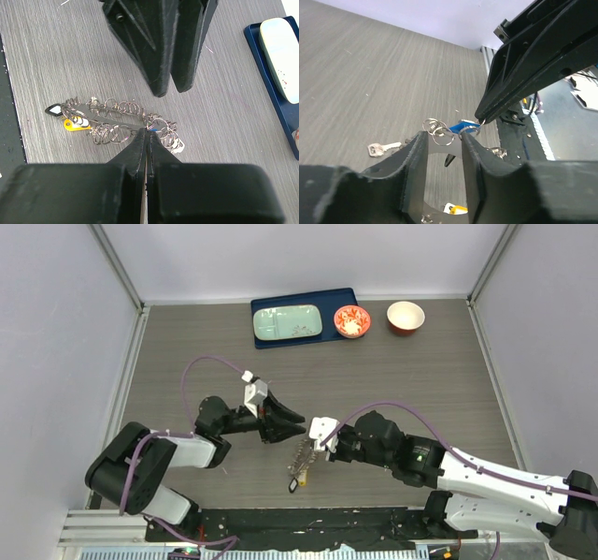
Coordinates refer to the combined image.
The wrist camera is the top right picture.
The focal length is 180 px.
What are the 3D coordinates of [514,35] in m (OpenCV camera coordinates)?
(0.067, -0.079, 0.186)

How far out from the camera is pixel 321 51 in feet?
1.392

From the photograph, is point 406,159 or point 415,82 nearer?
point 406,159

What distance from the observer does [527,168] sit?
0.131 feet

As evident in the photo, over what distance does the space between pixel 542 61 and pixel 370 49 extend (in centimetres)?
46.3

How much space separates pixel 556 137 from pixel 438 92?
1.019 ft

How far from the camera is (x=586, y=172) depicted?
0.034m

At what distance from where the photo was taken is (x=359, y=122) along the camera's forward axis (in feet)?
1.052

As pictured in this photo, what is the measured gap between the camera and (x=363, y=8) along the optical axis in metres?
0.625

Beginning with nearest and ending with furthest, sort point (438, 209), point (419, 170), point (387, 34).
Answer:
1. point (419, 170)
2. point (438, 209)
3. point (387, 34)

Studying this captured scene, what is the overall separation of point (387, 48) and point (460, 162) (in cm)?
38.5

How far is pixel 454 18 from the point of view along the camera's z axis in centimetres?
63.5

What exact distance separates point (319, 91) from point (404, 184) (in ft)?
1.169

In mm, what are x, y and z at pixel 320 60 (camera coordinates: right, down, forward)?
(-283, -115, 401)

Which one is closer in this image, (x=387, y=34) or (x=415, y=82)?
(x=415, y=82)

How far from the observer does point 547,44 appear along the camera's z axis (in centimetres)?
13.4

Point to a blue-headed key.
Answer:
(460,126)

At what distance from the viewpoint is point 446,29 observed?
66.2 centimetres
